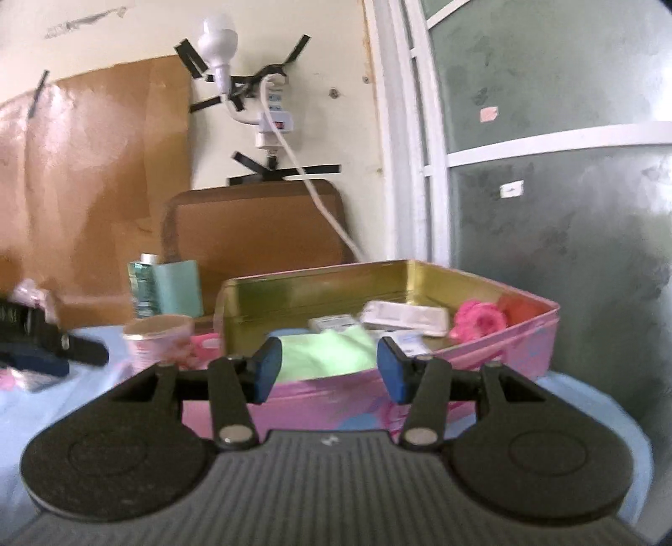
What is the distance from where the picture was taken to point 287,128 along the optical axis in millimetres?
535

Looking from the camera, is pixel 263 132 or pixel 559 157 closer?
pixel 559 157

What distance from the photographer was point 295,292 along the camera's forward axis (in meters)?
0.470

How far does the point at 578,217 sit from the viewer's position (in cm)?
26.4

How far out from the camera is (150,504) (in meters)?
0.033

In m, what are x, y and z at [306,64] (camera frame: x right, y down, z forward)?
(-0.045, -0.445, 0.580)

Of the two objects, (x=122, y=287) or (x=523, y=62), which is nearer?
(x=523, y=62)

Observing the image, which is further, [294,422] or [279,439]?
[294,422]

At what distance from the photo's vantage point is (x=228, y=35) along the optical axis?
423mm

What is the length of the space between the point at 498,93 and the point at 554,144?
12.1 centimetres

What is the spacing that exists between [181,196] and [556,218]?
602 mm

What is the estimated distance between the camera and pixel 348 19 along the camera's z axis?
0.589m

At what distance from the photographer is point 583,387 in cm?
22.3

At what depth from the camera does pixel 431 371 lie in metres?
0.086

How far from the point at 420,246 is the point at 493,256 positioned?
231 mm

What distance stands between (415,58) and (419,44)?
3.92 inches

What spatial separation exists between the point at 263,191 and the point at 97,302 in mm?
413

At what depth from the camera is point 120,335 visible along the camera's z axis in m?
0.417

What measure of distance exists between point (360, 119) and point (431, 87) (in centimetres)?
20.7

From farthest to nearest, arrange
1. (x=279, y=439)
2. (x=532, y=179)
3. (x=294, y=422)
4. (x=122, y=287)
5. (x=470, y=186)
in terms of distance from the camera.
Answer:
(x=122, y=287), (x=470, y=186), (x=532, y=179), (x=294, y=422), (x=279, y=439)

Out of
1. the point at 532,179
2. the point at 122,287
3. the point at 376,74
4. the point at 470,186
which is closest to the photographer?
the point at 532,179

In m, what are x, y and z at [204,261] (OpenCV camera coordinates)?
(-0.228, -0.011, 0.552)

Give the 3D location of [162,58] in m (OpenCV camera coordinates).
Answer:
(-0.340, -0.432, 0.472)
